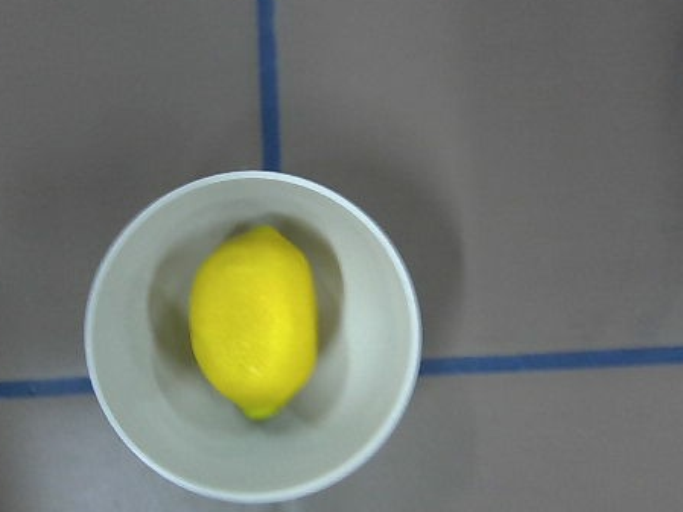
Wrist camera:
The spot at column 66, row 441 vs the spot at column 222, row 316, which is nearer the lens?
spot at column 222, row 316
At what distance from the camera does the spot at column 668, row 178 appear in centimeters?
38.0
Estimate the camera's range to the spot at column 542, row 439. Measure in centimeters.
38.6
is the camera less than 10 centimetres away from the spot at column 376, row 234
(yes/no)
No.
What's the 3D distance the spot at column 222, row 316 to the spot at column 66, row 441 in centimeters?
13.3
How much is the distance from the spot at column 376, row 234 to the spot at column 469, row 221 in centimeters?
8.5
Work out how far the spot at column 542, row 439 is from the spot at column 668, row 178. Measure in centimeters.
15.5
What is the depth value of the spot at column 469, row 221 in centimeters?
38.2
